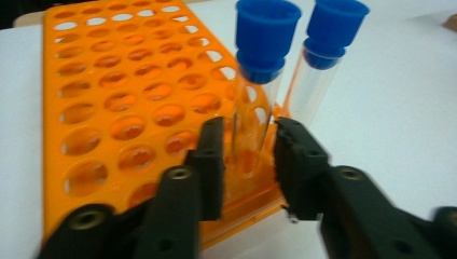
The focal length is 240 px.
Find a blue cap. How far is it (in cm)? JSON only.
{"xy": [258, 56], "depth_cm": 5.6}
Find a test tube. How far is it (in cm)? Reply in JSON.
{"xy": [338, 14], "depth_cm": 6.5}
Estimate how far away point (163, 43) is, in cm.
18.0
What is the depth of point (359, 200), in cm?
5.7
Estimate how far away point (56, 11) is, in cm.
20.8
